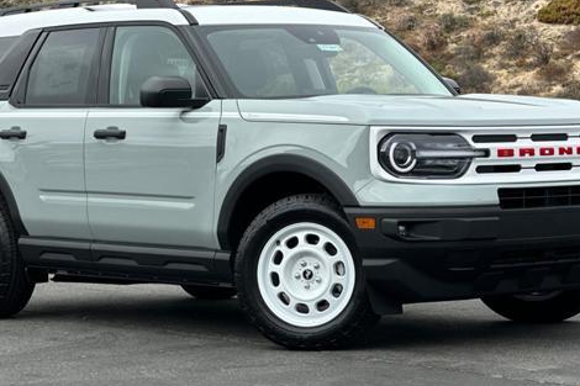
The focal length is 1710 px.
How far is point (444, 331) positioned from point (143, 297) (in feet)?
9.98

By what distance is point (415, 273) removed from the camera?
8.79 meters

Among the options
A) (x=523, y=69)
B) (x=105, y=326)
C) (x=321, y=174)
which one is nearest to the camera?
(x=321, y=174)

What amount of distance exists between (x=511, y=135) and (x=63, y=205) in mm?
2952

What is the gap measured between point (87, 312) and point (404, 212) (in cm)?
350

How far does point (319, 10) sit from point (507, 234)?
2493 millimetres

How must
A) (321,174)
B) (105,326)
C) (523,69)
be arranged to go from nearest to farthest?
(321,174) < (105,326) < (523,69)

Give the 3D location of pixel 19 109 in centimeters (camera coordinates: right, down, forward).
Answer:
(-173, -54, 1086)

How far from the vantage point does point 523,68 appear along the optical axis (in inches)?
1653

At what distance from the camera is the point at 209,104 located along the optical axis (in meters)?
9.68

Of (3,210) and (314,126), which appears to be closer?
(314,126)

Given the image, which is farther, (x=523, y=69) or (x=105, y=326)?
(x=523, y=69)

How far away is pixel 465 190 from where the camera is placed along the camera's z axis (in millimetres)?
8765

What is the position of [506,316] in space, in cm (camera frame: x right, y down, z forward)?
(134, 76, 1055)

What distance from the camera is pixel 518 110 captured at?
9191 mm

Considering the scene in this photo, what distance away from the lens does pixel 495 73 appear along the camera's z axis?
42.3m

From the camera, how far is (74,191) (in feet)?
34.0

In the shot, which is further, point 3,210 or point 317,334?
point 3,210

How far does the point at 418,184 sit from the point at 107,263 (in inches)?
91.7

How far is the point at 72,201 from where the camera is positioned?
10365 millimetres

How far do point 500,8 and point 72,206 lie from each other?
3717 centimetres

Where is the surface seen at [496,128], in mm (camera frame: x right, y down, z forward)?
(1082, -336, 8940)

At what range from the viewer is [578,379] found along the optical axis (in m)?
8.22
